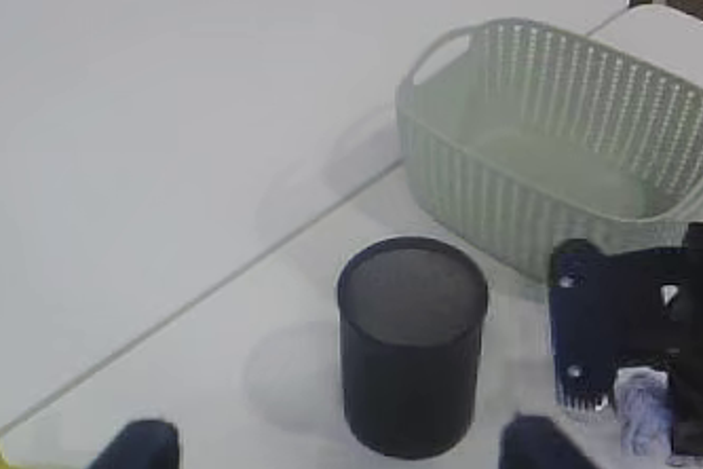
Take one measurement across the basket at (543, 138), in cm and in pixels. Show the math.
Physical size: about 17.2 cm
Edge pixels: (500, 259), (605, 47)
Size in pixels = sqrt((605 - 500)^2 + (259 - 47)^2) = 237 px
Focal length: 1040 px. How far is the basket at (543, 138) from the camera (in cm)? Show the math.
Distance = focal length * physical size / size in pixels = 1040 * 17.2 / 237 = 75.5 cm
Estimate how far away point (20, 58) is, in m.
0.90
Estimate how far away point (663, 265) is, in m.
0.49
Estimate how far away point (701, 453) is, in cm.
52.6
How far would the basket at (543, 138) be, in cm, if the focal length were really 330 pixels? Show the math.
Distance = focal length * physical size / size in pixels = 330 * 17.2 / 237 = 23.9 cm
